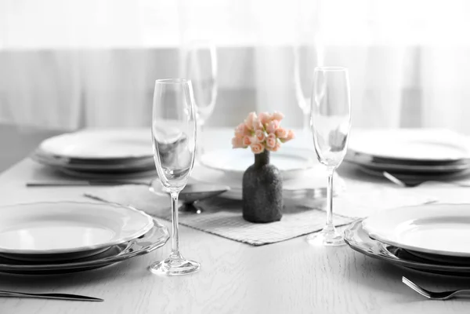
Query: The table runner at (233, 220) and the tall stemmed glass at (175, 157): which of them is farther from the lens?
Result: The table runner.
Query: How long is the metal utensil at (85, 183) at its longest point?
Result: 0.2 m.
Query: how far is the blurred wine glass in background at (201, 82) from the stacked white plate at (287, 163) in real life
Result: 0.2 m.
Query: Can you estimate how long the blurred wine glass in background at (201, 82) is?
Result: 0.2 m.
